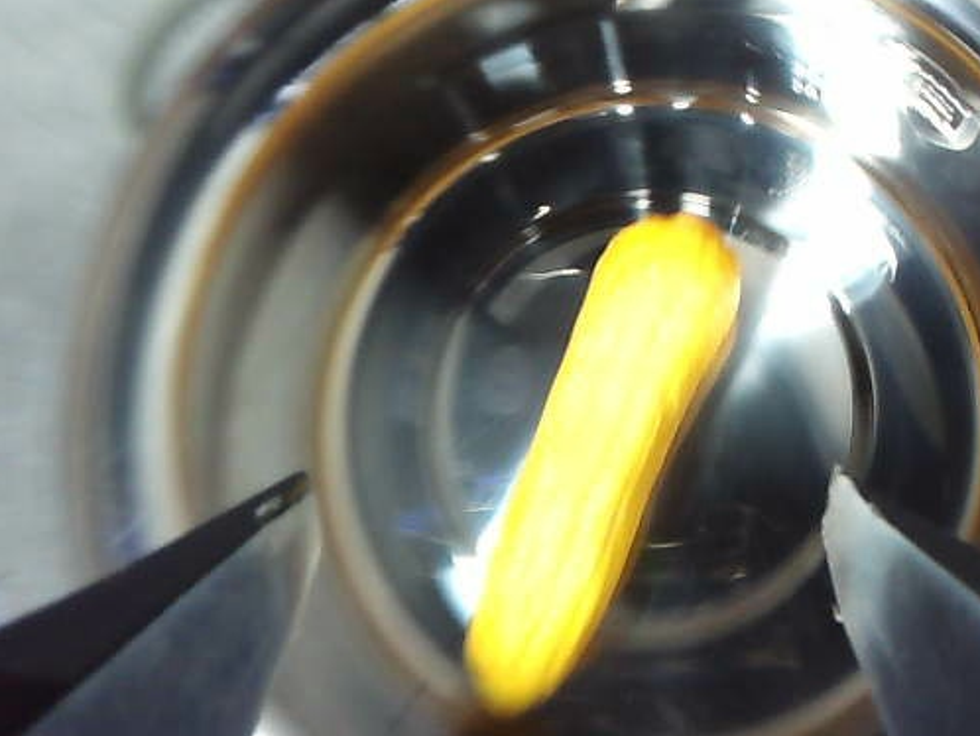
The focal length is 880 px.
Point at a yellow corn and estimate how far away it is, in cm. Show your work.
Location: (607, 445)
Edges: (491, 710), (701, 217)
Apparent size = √((701 − 491)² + (710 − 217)²) = 536 px
True size ≈ 13.6 cm
Distance from the camera = focal length × true size / apparent size = 880 × 13.6 / 536 = 22.3 cm
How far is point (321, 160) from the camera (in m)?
0.242
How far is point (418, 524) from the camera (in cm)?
28.4
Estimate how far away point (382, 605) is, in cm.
26.0
